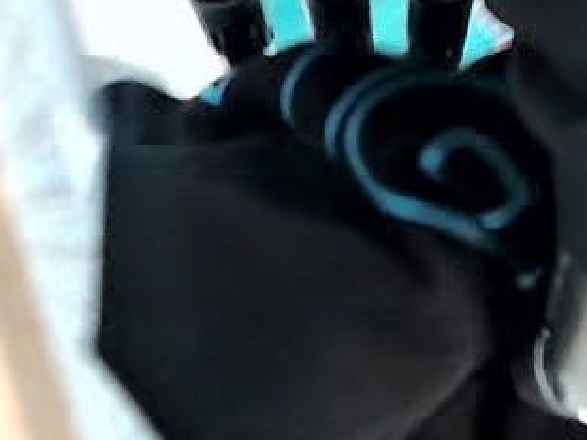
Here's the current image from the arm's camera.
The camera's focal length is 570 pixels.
How far away does the spot at column 230, row 437 sit from the point where this was shot?
A) 6 cm B) 22 cm C) 4 cm D) 12 cm
Answer: D)
Camera distance of the spot at column 260, row 290?
A) 19 cm B) 11 cm
Answer: B)
How do the spot at column 586, row 228 and the spot at column 537, row 277 compare, which is closer to the camera?
A) the spot at column 586, row 228 B) the spot at column 537, row 277
Answer: A)
Say whether the spot at column 559, row 249 sits closer to the lens than the spot at column 301, row 119 does.
A) No B) Yes
Answer: B)
How far does the spot at column 586, row 228 sit from the spot at column 559, row 249? Roughly is fine.
Answer: 1 cm
Could you tell me how far apart the spot at column 230, row 437 and the spot at column 260, row 290 really are?
A) 3 cm B) 6 cm
Answer: A)
So how far is the spot at column 584, row 190 from the spot at column 301, row 119?
A) 7 cm B) 13 cm
Answer: A)
